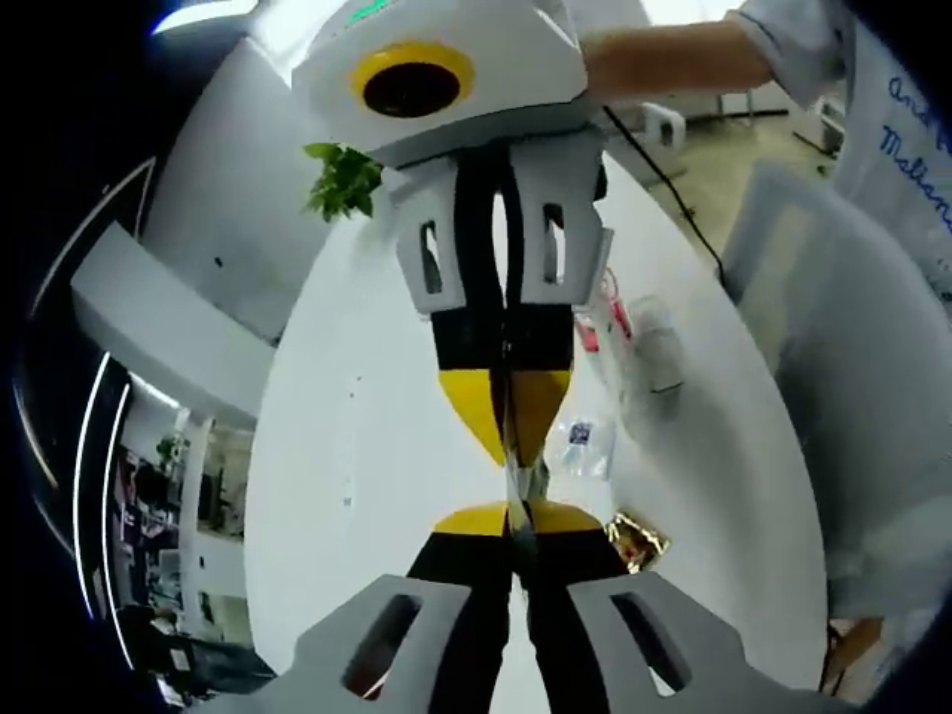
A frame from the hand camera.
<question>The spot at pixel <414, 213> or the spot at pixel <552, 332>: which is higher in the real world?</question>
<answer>the spot at pixel <414, 213></answer>
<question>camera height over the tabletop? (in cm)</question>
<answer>~31.0 cm</answer>
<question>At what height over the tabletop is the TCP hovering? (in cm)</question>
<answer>~19.2 cm</answer>
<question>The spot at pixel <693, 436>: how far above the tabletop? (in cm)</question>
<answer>~0.0 cm</answer>
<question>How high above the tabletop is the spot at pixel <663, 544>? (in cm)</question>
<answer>~0.0 cm</answer>
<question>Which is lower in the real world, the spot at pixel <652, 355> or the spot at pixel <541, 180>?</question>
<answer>the spot at pixel <652, 355></answer>
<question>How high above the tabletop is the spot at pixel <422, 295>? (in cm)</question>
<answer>~24.9 cm</answer>
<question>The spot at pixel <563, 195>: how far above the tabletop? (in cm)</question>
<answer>~25.6 cm</answer>
